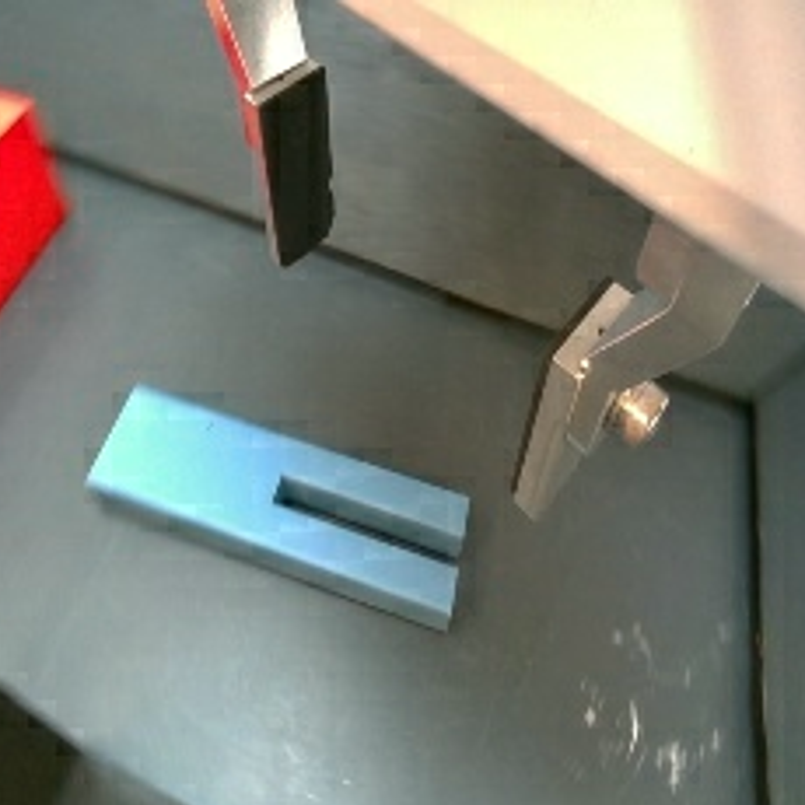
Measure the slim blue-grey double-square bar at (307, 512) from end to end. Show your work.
Actual size ≈ 14.8 cm
Edges: (107, 443), (454, 564)
Size in the image = √((454 − 107)² + (564 − 443)²) = 367 px
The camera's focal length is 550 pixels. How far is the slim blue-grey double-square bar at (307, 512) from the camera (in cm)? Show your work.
Distance from the camera = focal length × actual size ÷ size in the image = 550 × 14.8 ÷ 367 = 22.2 cm
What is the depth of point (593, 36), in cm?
6.5
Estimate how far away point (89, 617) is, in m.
0.209
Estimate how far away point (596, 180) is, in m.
0.255
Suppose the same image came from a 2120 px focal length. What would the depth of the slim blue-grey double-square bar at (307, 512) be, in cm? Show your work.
Distance from the camera = focal length × actual size ÷ size in the image = 2120 × 14.8 ÷ 367 = 85.5 cm
